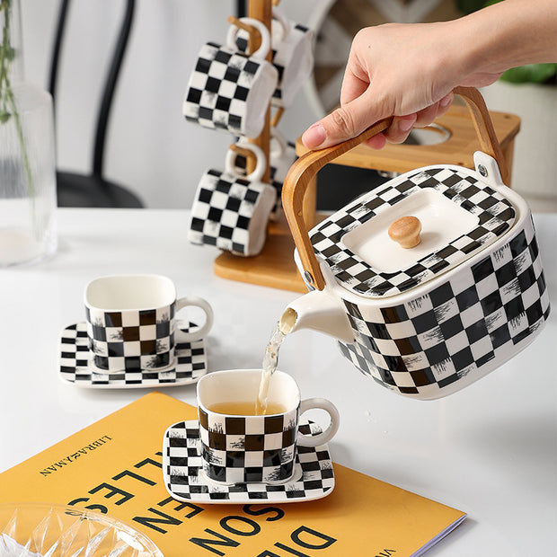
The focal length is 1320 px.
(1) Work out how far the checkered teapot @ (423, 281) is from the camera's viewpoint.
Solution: 91.0 centimetres
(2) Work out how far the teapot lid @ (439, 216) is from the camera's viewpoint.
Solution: 97.5 centimetres
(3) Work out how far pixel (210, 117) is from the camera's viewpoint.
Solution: 126.5 centimetres
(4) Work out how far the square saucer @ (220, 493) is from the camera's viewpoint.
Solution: 93.5 centimetres
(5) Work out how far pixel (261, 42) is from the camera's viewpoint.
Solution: 128.5 centimetres
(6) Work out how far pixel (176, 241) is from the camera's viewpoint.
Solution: 141.7 centimetres
